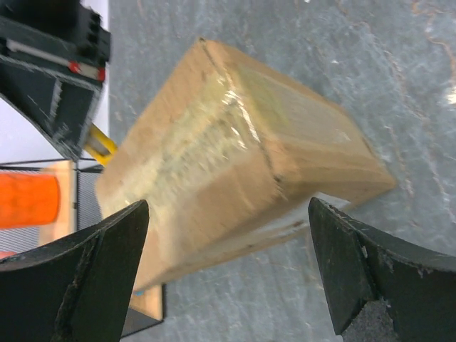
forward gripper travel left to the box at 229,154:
18 millimeters
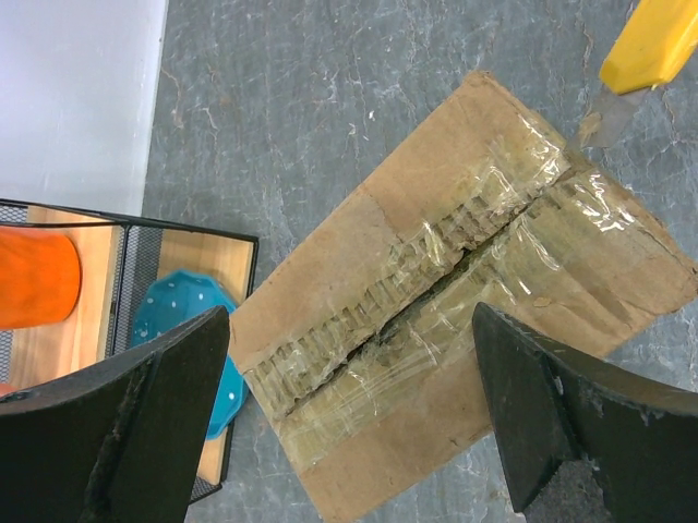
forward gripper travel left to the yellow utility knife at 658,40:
30 millimeters
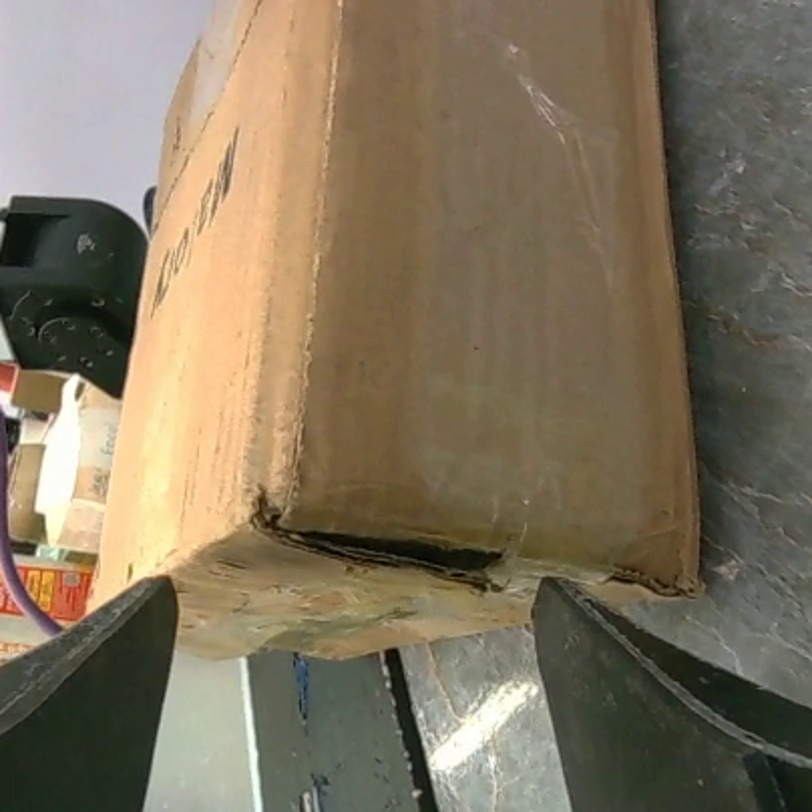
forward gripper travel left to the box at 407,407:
18 millimeters
